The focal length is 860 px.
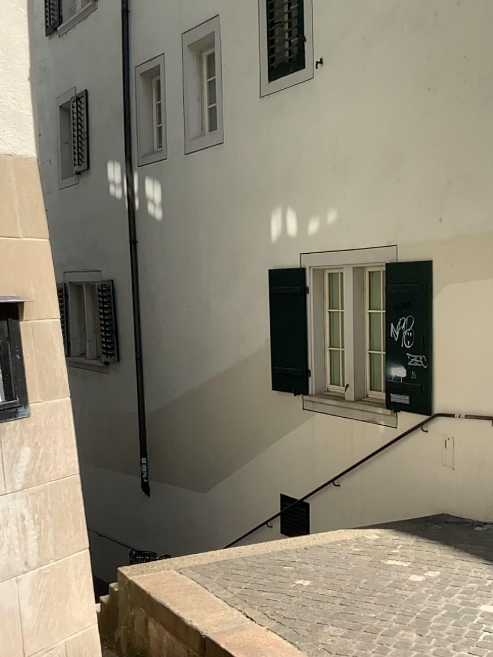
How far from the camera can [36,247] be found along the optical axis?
3247 millimetres

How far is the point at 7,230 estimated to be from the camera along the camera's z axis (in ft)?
10.3

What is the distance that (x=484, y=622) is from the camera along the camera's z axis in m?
4.65

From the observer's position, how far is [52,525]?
3.21m

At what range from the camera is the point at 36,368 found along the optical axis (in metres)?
3.22

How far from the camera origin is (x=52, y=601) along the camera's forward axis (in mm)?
3187
